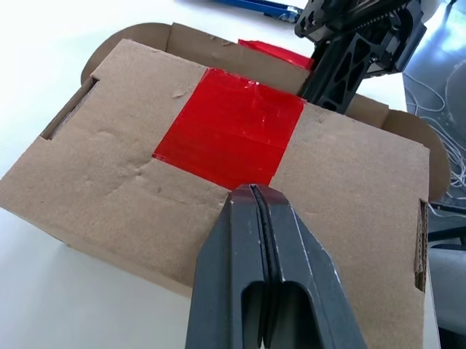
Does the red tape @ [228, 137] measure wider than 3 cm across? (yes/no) Yes.
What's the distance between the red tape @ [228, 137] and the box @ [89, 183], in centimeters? 5.5
